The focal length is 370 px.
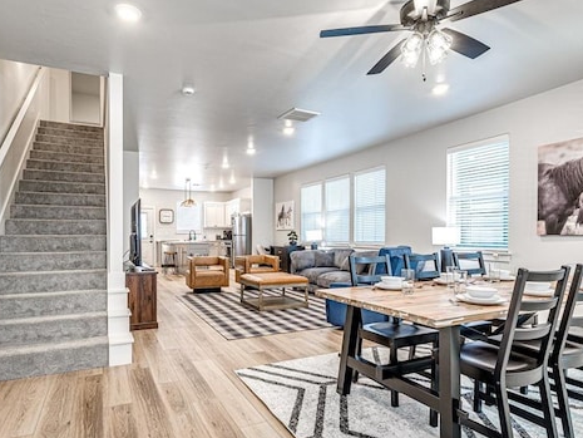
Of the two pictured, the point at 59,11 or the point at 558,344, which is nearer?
the point at 558,344

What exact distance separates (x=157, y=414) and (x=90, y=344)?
3.75 feet

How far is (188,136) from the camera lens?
19.1 ft

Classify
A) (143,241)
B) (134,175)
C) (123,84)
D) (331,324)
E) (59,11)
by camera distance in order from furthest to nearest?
(143,241) > (134,175) > (331,324) > (123,84) > (59,11)

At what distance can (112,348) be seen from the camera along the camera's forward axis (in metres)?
3.02

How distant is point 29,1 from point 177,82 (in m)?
1.47

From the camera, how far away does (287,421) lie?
7.19 feet

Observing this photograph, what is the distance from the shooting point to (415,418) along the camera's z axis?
2.27 m

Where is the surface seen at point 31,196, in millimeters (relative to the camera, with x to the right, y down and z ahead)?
(-3142, -268, 4291)

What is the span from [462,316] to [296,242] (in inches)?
285

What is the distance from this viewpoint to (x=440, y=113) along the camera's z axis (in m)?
4.99

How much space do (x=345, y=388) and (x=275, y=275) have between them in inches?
132

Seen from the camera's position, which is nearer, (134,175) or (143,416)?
(143,416)

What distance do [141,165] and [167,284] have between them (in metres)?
2.68

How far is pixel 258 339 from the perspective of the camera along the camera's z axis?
3.91 m

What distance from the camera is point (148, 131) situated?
5505mm

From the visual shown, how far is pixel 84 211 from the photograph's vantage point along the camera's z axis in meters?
4.40

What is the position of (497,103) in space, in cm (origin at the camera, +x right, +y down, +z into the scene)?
(243, -136, 467)

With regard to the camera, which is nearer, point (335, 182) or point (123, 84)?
point (123, 84)

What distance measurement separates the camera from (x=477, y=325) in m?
2.96

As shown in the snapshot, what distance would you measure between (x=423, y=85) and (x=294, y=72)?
143 centimetres

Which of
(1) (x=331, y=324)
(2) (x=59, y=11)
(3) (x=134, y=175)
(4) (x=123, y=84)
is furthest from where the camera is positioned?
(3) (x=134, y=175)

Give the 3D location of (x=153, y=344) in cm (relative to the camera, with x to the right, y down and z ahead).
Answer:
(-142, 129, 365)
